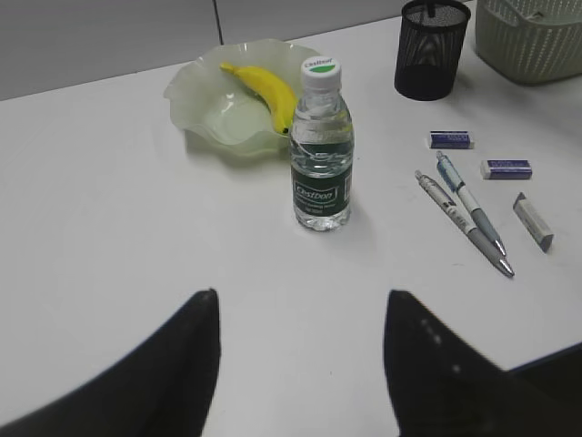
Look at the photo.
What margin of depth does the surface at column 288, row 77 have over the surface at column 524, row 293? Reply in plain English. 20 cm farther.
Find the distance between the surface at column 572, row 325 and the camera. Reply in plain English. Estimated at 37 cm.
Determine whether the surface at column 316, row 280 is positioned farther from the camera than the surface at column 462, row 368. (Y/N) Y
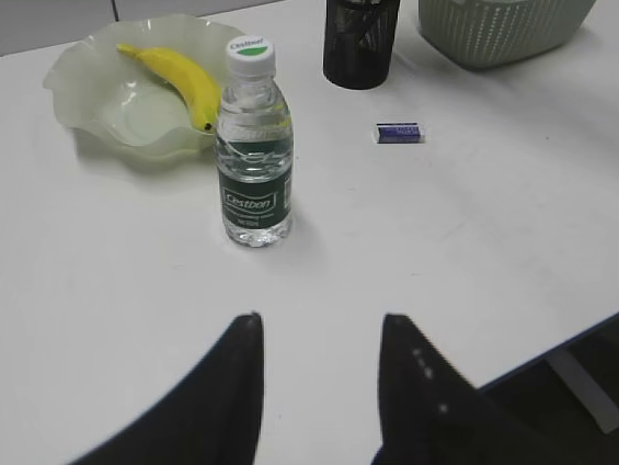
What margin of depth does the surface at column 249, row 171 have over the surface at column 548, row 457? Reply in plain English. 32 cm farther.
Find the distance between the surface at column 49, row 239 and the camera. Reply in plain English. Estimated at 45 cm.
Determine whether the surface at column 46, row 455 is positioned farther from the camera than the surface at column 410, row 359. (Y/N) Y
